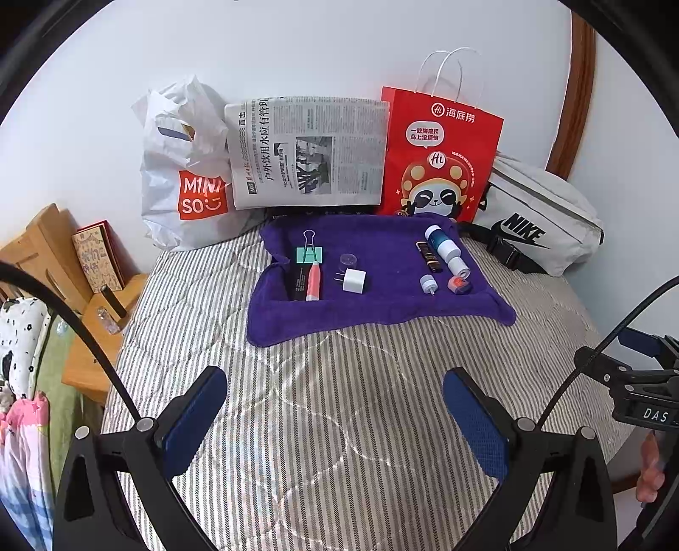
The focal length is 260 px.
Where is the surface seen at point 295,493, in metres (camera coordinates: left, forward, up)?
(0.039, 0.200, -0.196)

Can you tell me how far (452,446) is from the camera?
0.233 m

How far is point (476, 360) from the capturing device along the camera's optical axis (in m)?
0.311

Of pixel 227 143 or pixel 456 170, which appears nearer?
pixel 227 143

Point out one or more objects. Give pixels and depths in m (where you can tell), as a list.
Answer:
- blue-and-white bottle [440,245]: 0.430 m
- newspaper [305,148]: 0.383 m
- small white cap [427,283]: 0.373 m
- purple towel [381,305]: 0.325 m
- white Miniso bag [182,170]
- pink pen [314,281]: 0.370 m

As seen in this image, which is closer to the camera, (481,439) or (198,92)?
(481,439)

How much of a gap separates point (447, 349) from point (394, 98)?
39.3cm

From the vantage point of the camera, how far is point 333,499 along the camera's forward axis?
0.647 feet

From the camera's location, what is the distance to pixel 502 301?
343 millimetres

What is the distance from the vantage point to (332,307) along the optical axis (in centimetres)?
31.9

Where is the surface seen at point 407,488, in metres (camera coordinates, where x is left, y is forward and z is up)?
(-0.074, 0.205, -0.198)

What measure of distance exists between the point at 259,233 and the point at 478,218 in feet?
1.517

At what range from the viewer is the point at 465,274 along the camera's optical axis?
40.1 cm

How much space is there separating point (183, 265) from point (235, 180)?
19.1cm

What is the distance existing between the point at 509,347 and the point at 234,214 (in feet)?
1.621

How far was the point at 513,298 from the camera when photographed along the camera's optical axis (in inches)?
15.45

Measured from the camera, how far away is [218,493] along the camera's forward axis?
0.189 meters

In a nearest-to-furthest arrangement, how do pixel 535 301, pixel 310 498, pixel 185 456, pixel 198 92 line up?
pixel 185 456 → pixel 310 498 → pixel 198 92 → pixel 535 301
